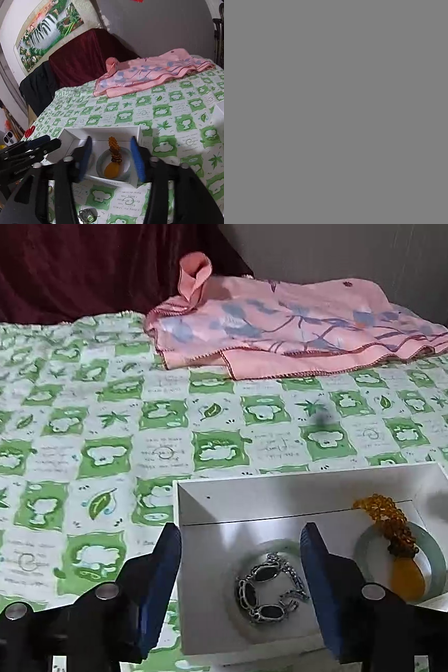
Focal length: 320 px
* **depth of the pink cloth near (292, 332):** 40 cm
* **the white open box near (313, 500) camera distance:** 20 cm
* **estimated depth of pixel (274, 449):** 26 cm
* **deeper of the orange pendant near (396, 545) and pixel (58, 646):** the orange pendant near (396, 545)
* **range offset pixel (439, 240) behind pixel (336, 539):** 37 cm
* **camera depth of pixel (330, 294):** 61 cm
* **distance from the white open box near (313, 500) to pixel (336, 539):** 3 cm
